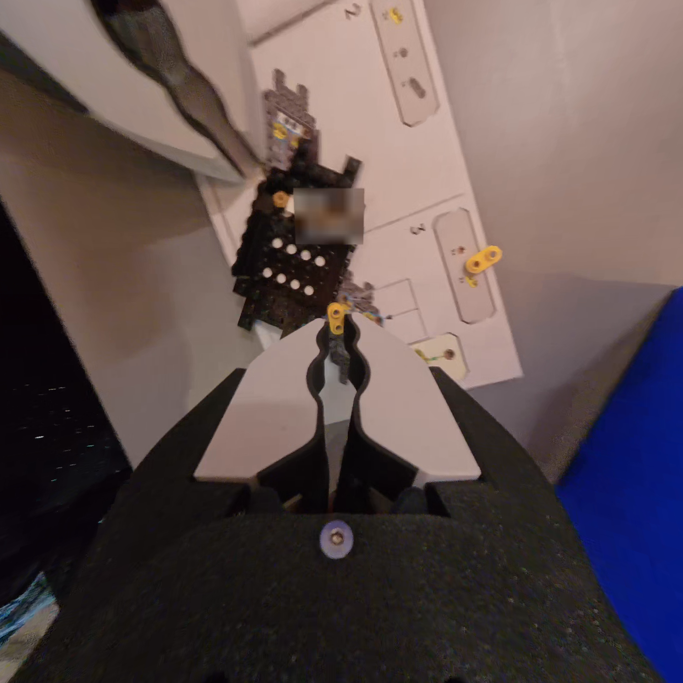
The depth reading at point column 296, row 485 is 0.07 meters.
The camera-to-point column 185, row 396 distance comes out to 0.18 meters.
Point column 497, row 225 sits 0.14 meters from the camera.
